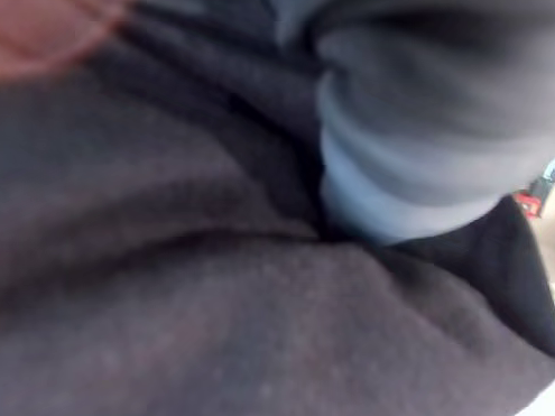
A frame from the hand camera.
camera to the black cloth at column 211, row 343 distance pls
Round it.

Around 8 cm.

What depth would a depth sensor at the camera report for pixel column 487, row 399? Round it.

Depth: 9 cm.

How far off is pixel column 240, row 6 from whoever took this picture? Round it.

Maybe 8 cm.

